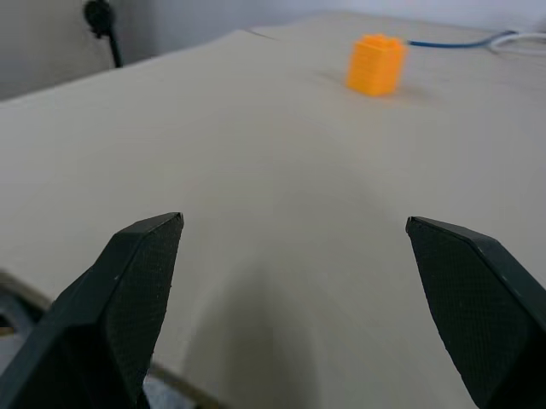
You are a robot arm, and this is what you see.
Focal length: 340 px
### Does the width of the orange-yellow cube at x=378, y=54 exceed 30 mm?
Yep

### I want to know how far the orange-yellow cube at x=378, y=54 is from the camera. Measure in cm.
Around 26.9 cm

